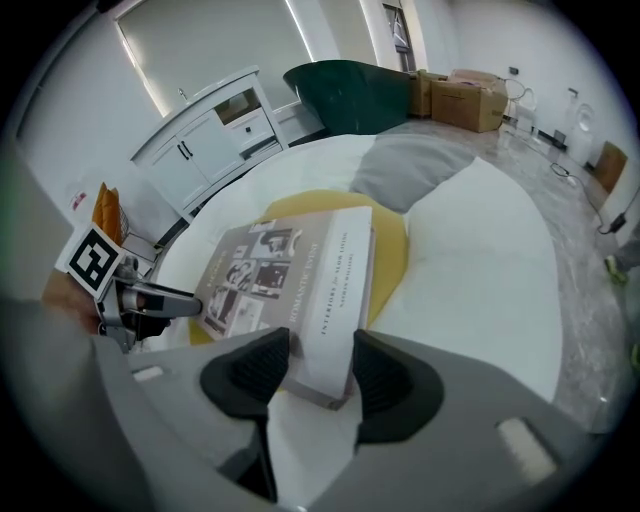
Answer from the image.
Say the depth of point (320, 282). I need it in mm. Approximately 131mm
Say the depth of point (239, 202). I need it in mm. Approximately 420mm
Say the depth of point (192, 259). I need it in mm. Approximately 332mm
